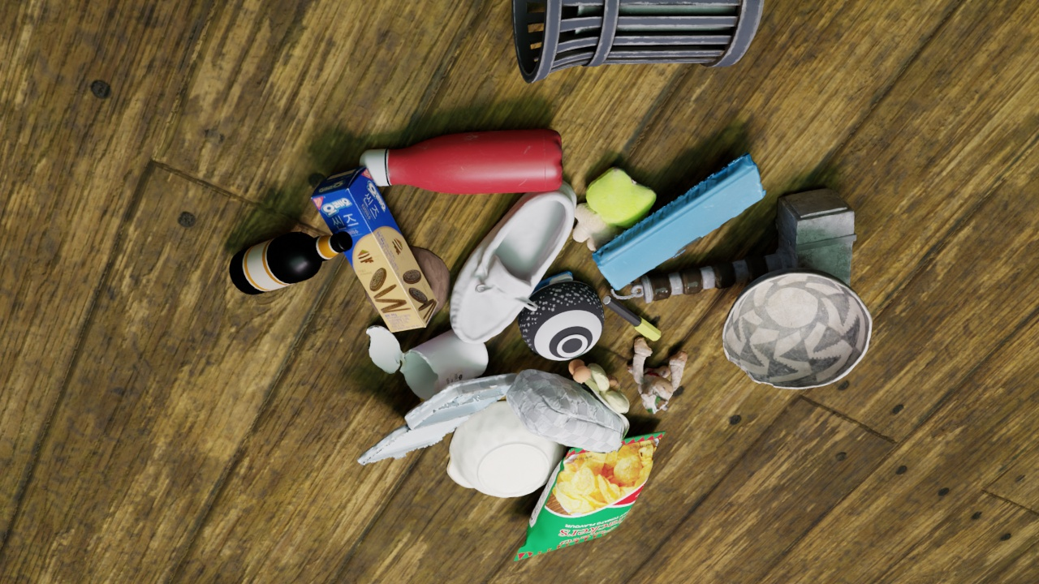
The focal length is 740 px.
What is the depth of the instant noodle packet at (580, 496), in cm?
118.2
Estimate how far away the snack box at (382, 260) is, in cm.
89.7
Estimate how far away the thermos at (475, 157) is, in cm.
88.4
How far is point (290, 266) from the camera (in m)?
0.853
